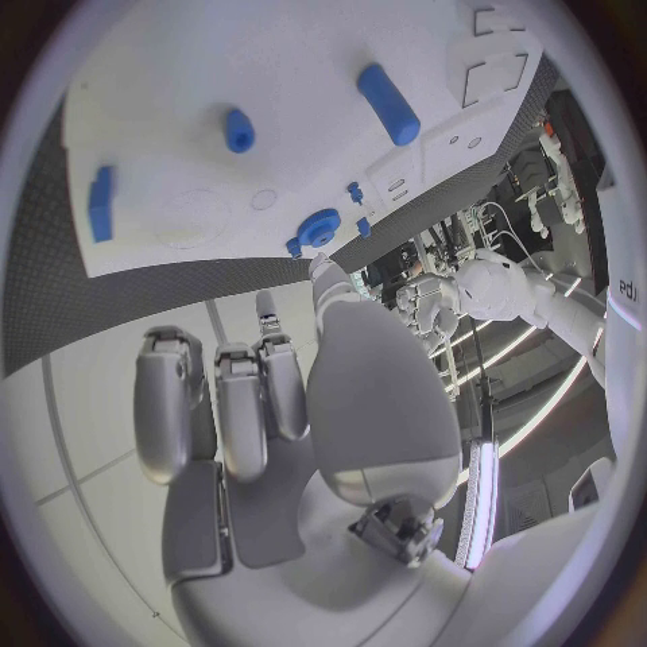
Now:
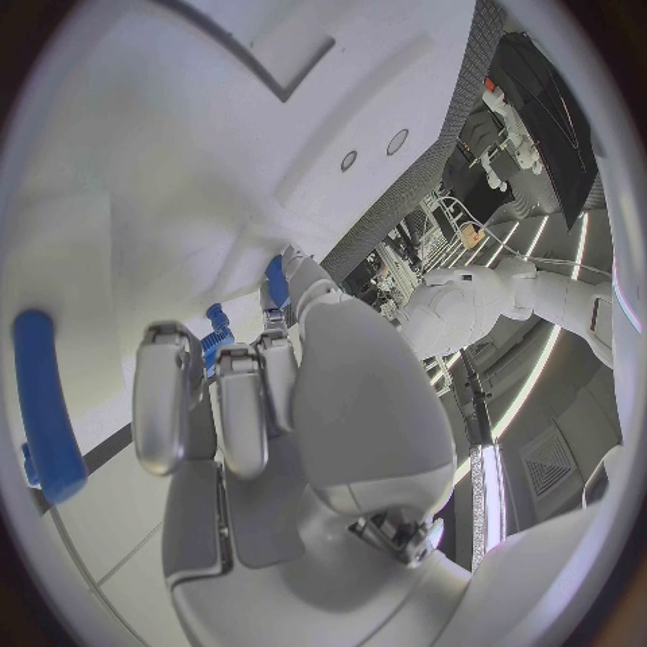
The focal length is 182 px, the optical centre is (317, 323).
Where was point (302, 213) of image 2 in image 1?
[423, 156]
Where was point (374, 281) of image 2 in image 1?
[404, 274]
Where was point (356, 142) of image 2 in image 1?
[459, 133]
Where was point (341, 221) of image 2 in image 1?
[429, 178]
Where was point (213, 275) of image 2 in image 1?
[377, 158]
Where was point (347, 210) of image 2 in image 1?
[435, 172]
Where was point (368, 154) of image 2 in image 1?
[460, 142]
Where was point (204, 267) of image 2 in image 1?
[380, 148]
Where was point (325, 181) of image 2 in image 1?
[440, 145]
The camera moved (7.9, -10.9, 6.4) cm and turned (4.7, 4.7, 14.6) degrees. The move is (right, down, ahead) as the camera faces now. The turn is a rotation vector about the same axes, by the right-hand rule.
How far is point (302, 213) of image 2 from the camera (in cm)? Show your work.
In image 1: (423, 156)
Lens distortion: too large to triangulate
Depth ≈ 11.6 cm
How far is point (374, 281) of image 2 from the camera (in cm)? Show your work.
In image 1: (404, 274)
Lens distortion: too large to triangulate
Depth ≈ 179.5 cm
